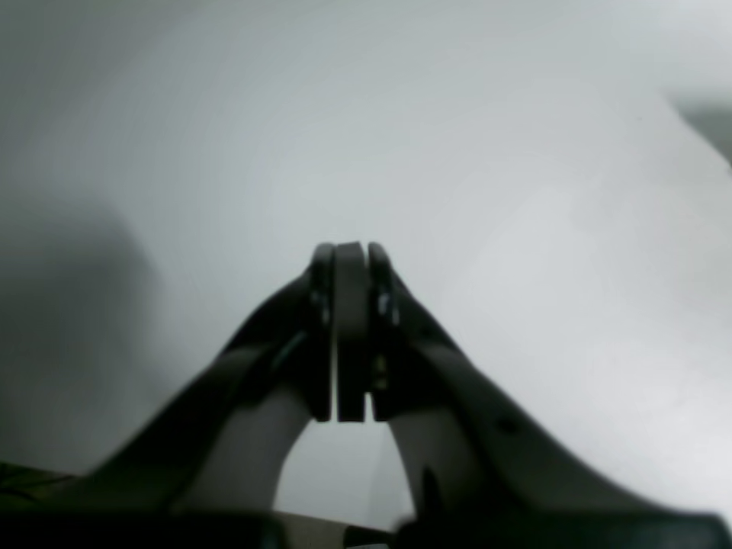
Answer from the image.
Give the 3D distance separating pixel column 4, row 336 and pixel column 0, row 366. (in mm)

19 mm.

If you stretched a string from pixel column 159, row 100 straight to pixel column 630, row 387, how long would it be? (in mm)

333 mm.

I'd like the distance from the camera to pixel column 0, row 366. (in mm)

244 mm.

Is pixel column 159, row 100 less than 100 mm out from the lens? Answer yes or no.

No.

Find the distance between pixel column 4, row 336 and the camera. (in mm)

248 mm.

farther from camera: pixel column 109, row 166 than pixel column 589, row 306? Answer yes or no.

Yes.

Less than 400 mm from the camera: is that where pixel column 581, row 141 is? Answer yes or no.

Yes.

